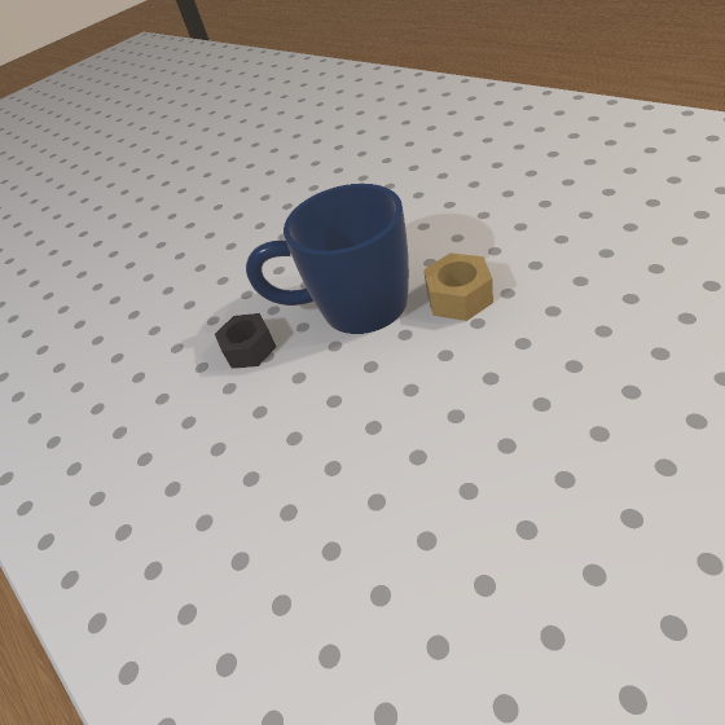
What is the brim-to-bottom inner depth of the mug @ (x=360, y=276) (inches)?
About 2.6 in
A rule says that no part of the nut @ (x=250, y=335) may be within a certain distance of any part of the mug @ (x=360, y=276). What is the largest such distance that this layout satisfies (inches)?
About 0.4 in
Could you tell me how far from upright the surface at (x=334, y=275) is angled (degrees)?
About 2°
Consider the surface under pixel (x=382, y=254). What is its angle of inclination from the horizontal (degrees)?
About 89°
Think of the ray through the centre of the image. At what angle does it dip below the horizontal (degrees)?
About 46°
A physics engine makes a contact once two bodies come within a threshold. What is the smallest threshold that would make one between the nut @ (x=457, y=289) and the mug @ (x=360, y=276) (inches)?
About 0.4 in
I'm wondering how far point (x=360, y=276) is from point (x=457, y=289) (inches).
About 2.5 in
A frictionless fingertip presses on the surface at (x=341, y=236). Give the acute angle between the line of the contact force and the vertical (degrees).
About 85°
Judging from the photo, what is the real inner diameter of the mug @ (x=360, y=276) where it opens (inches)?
About 2.5 in
